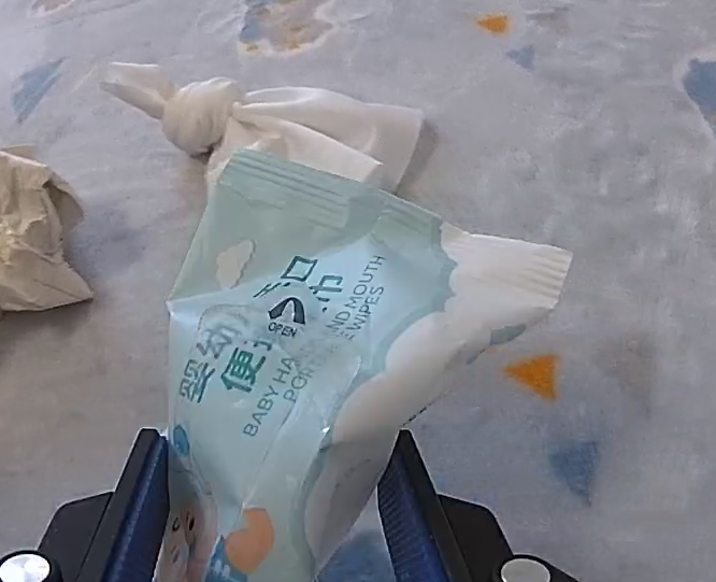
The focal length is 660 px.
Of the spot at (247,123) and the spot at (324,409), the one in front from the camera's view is the spot at (324,409).
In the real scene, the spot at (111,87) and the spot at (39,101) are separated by 4.2 inches, point to point.
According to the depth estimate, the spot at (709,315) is 7.0 inches from the camera.
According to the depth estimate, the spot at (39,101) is 12.4 inches from the camera.
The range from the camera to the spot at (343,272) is 4.7 inches.
